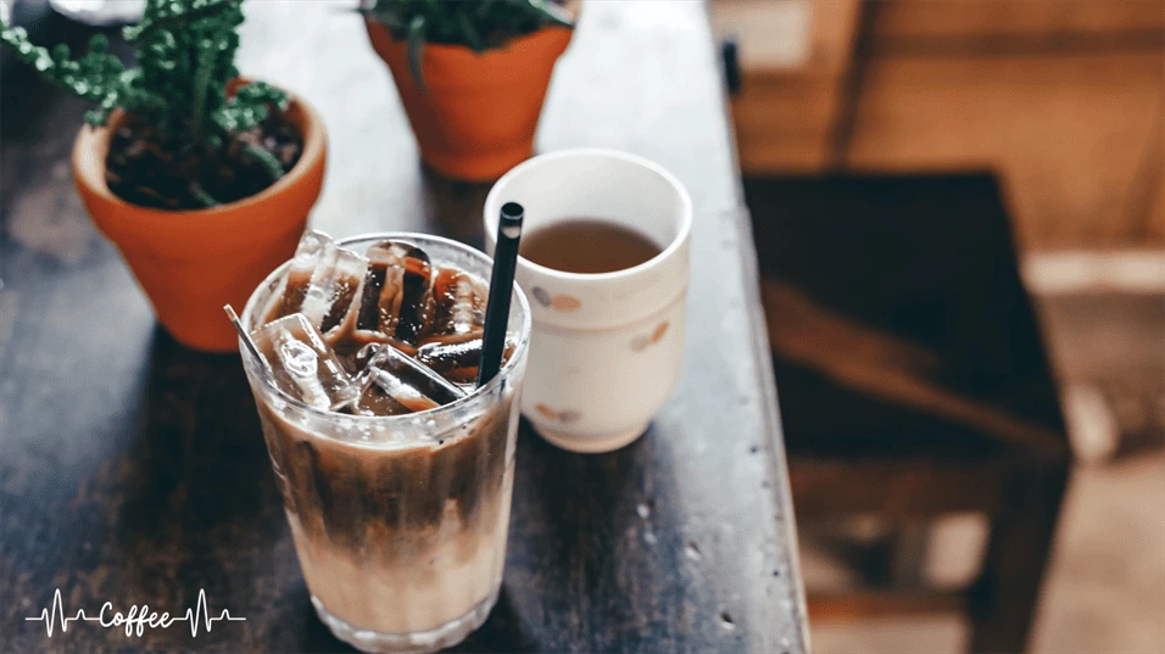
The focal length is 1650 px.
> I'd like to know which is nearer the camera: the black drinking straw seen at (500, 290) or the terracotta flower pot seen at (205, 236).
I'd say the black drinking straw.
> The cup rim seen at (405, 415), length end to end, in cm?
Maybe 9.0 centimetres.
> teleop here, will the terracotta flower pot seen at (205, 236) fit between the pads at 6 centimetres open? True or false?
False
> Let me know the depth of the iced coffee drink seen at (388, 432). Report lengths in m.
The depth is 0.485 metres.
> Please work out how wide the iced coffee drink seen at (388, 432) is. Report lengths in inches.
Something like 3.1 inches.
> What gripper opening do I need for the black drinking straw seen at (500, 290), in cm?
Just about 0.6 centimetres.
